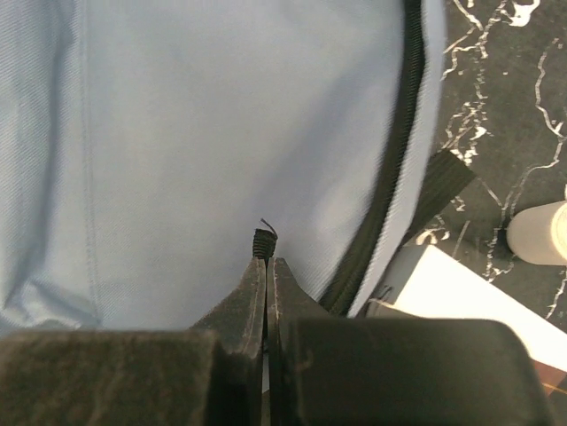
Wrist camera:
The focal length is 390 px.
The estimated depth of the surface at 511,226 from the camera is 231 mm.
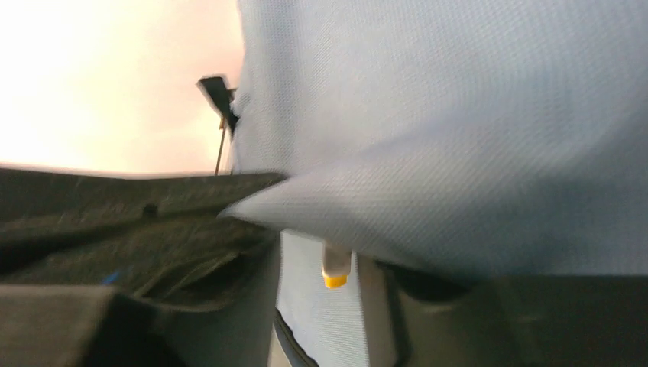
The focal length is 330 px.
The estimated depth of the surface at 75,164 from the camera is 588 mm.
